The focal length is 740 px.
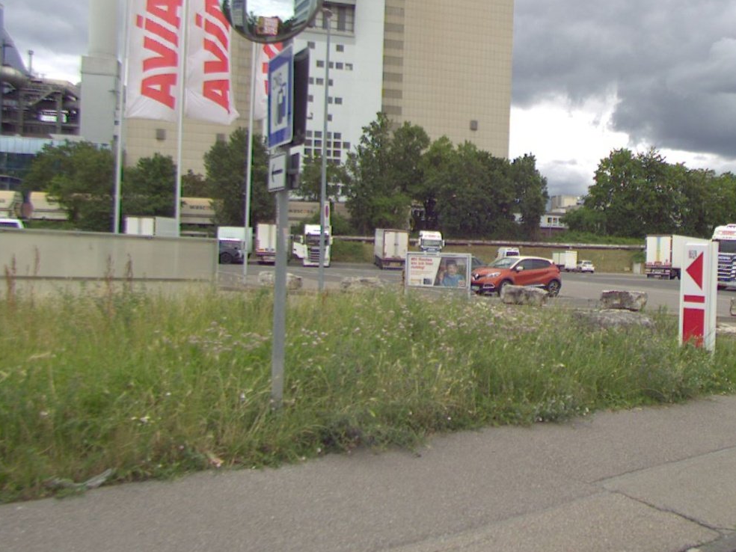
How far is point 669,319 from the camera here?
9.27m

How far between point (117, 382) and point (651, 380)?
447 cm

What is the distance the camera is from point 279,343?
6.16 meters

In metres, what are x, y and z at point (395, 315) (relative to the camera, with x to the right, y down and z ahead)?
(0.29, 0.38, 7.50)

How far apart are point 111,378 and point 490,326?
11.1ft

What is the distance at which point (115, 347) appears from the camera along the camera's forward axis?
6564 mm

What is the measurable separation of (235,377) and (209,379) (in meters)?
0.34

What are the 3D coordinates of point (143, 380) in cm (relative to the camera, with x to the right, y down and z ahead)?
(-145, 66, 523)

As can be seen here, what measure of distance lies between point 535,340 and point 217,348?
9.18 ft

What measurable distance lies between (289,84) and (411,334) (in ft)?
9.90

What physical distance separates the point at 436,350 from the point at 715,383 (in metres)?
3.02

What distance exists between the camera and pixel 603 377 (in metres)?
6.46

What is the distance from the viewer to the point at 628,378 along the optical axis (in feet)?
22.0

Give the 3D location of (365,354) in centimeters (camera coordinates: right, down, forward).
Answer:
(0, 61, 617)

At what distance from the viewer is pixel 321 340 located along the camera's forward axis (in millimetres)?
6349

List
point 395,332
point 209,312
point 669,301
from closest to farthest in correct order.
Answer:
point 395,332, point 209,312, point 669,301

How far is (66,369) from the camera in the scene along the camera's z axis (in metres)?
5.18

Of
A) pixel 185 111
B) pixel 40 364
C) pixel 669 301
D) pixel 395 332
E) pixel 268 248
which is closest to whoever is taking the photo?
pixel 40 364

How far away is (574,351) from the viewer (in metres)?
6.51

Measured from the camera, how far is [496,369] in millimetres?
6106

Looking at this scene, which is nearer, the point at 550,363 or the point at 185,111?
the point at 550,363

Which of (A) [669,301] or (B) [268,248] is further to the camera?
(B) [268,248]

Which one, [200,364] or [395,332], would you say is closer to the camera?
[200,364]
